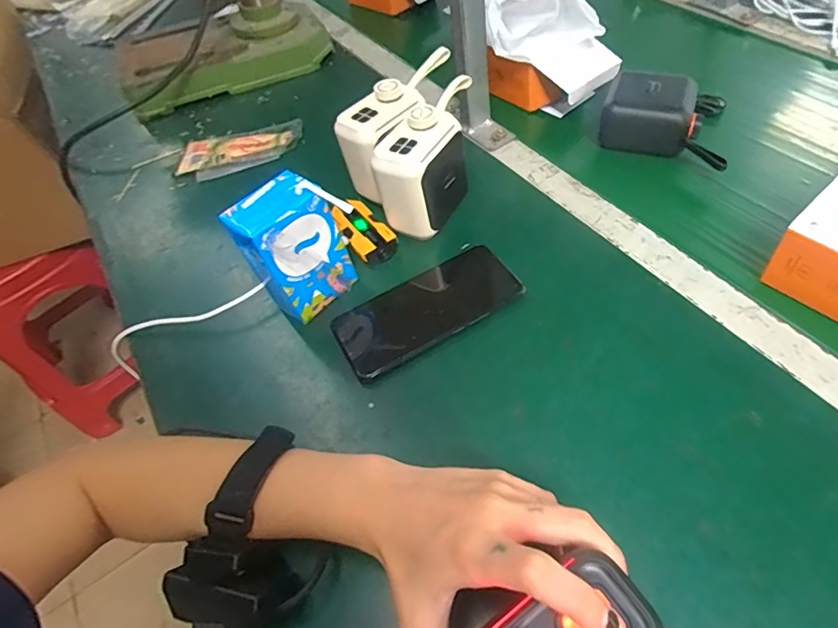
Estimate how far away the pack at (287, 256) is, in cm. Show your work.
Endpoints: (265, 183), (341, 296)
True size ≈ 11.2 cm
Size in the image = √((341 − 265)² + (296 − 183)²) = 136 px
Focal length ≈ 490 px
Depth = focal length × true size ÷ size in the image = 490 × 11.2 ÷ 136 = 40.4 cm
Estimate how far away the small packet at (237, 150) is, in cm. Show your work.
Endpoints: (177, 164), (301, 137)
True size ≈ 15.2 cm
Size in the image = √((301 − 177)² + (164 − 137)²) = 127 px
Depth = focal length × true size ÷ size in the image = 490 × 15.2 ÷ 127 = 58.6 cm
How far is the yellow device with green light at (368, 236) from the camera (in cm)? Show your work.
Endpoints: (332, 207), (386, 260)
True size ≈ 7.2 cm
Size in the image = √((386 − 332)² + (260 − 207)²) = 76 px
Depth = focal length × true size ÷ size in the image = 490 × 7.2 ÷ 76 = 46.4 cm
